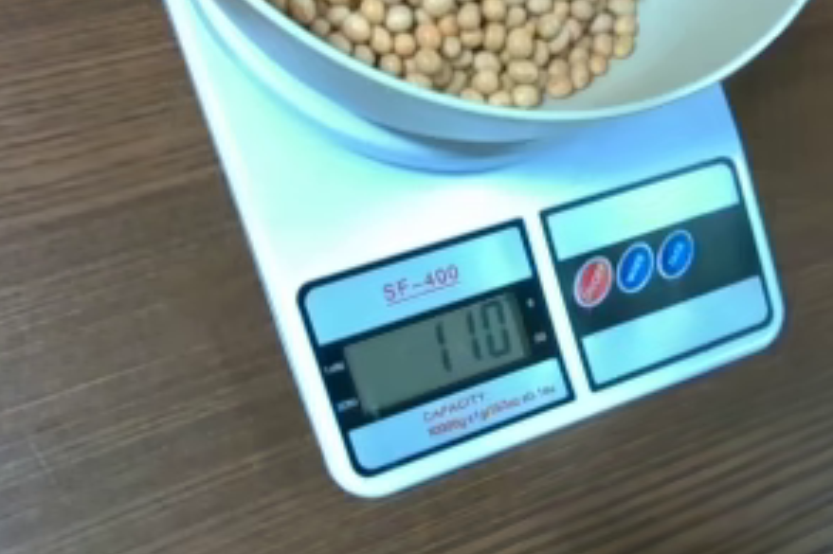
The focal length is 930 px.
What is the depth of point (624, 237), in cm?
27.6
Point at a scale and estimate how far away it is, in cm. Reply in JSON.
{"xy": [521, 282], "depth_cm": 26.5}
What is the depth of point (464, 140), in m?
0.21
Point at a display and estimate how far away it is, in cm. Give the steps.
Position in the image: (453, 348)
Opposite edges: (356, 383), (521, 321)
Apparent size = √((521 - 356)² + (383 - 321)²) = 176 px
Real size ≈ 5.0 cm
Distance = focal length × real size / apparent size = 930 × 5.0 / 176 = 26.4 cm
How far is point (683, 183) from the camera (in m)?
0.28
